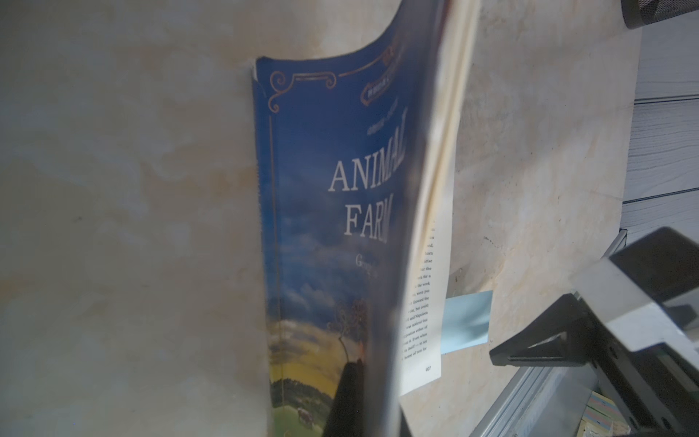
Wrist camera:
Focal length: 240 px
> depth check: the light blue sticky note seen at (467, 325) vs the point at (245, 300), which is farther
A. the light blue sticky note seen at (467, 325)
B. the point at (245, 300)
A
> Does the point at (112, 380) appear deeper in the image than the point at (413, 418)?
A. Yes
B. No
B
> From this vantage point, how far off is the point at (196, 311)?
A. 0.5 inches
B. 2.1 inches
C. 4.6 inches
D. 1.0 inches
C
> please estimate depth for the point at (633, 140)
A. 20.6 inches
B. 12.5 inches
A
